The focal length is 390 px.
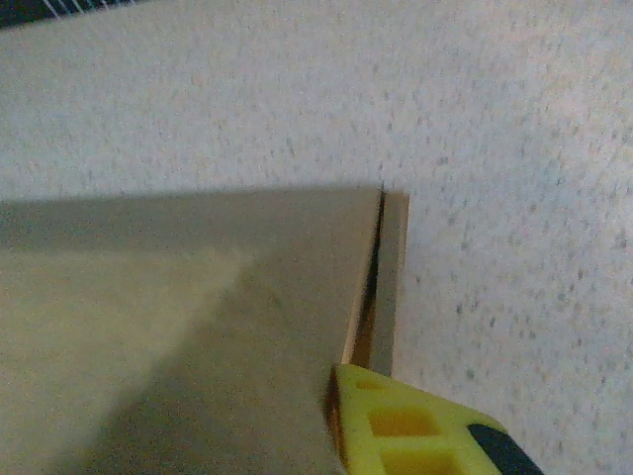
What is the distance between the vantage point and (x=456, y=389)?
17.6cm

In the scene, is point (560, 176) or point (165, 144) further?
point (165, 144)

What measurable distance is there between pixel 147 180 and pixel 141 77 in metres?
0.141

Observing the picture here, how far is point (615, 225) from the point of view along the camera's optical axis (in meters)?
0.196

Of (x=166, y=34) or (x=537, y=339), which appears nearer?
(x=537, y=339)

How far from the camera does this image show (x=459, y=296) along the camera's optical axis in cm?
19.6

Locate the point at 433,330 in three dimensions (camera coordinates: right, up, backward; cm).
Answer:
(5.7, -4.4, -19.1)

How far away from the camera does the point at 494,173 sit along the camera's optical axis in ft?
0.746

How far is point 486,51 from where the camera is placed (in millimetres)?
279

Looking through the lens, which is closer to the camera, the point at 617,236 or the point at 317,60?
the point at 617,236

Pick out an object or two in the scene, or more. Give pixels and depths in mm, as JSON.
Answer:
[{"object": "end wall", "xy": [392, 278], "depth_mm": 157}]

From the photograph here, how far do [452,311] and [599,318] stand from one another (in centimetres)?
6.5

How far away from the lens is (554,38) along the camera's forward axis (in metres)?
0.271

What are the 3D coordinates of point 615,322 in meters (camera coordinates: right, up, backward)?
(0.135, -0.037, -0.174)

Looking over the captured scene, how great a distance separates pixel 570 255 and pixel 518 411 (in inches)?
3.24

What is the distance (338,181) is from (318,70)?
0.118 meters

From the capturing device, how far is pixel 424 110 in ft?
0.868

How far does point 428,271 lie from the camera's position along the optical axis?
0.207 m
